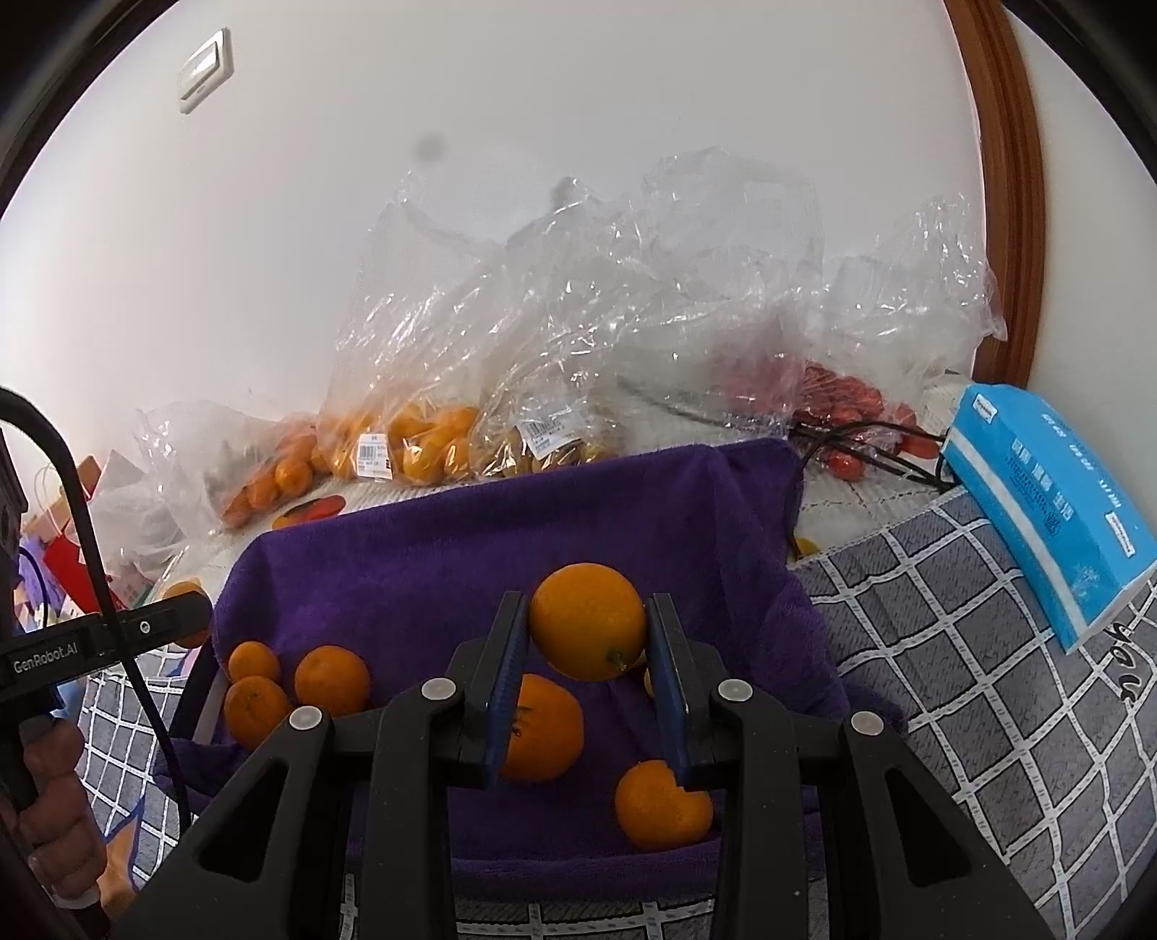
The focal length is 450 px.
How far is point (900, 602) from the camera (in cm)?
17.4
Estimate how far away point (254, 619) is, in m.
0.229
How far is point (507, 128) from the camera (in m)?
0.268
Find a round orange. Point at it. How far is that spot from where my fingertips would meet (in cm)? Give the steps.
Where the fingertips would meet: pixel (591, 616), depth ~ 12.9 cm
Round orange: pixel (586, 622), depth ~ 10.4 cm
Forward = object depth - fingertip depth = 10.4 - 12.9 = -2.5 cm
Right of the fingertips ~ -0.1 cm
Down from the fingertips ~ -0.5 cm
Total distance = sqrt(forward**2 + right**2 + down**2) = sqrt((-2.5)**2 + (-0.1)**2 + (-0.5)**2) = 2.6 cm
